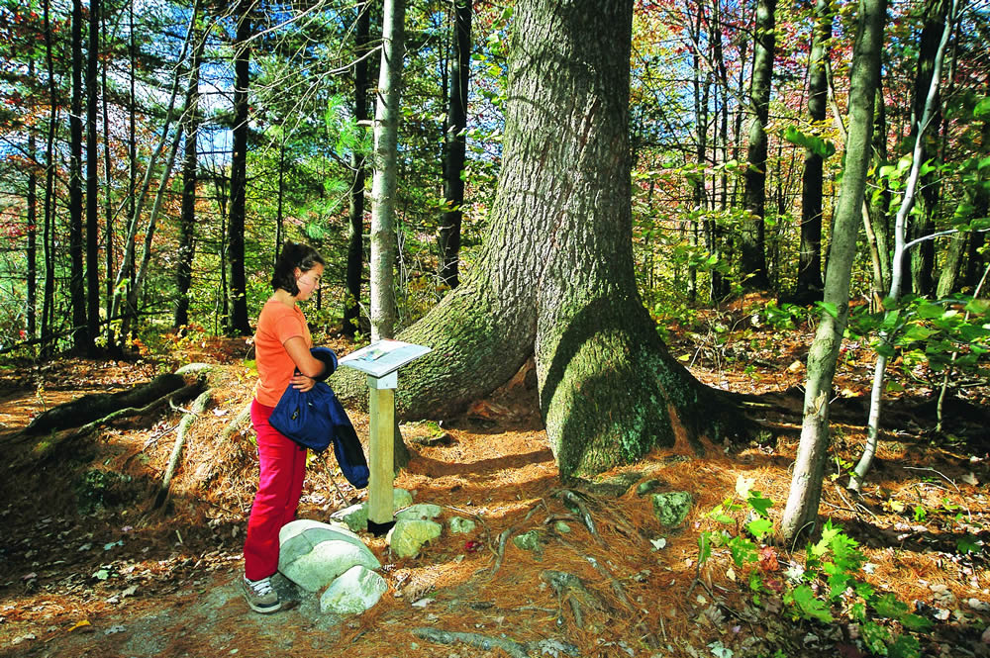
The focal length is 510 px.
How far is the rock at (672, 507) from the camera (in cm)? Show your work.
Edge pixels: (652, 505), (691, 505)
True span ≈ 27.0 cm
Apparent span = 691 − 652 = 39 px
Distance from the camera = focal length × true span / apparent span = 510 × 27.0 / 39 = 353.1 cm
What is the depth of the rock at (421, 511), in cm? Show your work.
Edge pixels: (396, 512), (441, 512)
True span ≈ 33.1 cm
Apparent span = 441 − 396 = 45 px
Distance from the camera = focal length × true span / apparent span = 510 × 33.1 / 45 = 375.1 cm
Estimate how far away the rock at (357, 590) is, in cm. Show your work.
Edge pixels: (322, 612), (378, 573)
True span ≈ 39.5 cm
Apparent span = √((378 − 322)² + (612 − 573)²) = 68 px
Distance from the camera = focal length × true span / apparent span = 510 × 39.5 / 68 = 296.2 cm
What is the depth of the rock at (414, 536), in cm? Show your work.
Edge pixels: (387, 534), (440, 534)
True span ≈ 36.5 cm
Apparent span = 440 − 387 = 53 px
Distance from the camera = focal length × true span / apparent span = 510 × 36.5 / 53 = 351.2 cm
